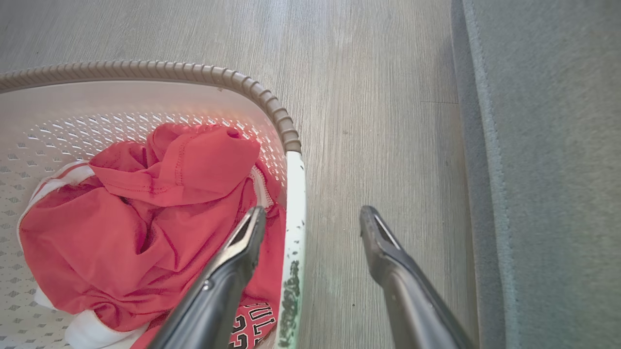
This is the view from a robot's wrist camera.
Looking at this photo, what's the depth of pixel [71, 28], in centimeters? 37.7 cm.
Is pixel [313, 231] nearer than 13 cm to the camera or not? No.
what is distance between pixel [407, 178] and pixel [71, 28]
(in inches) 22.6 in.
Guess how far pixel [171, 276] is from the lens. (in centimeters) 20.3 cm.
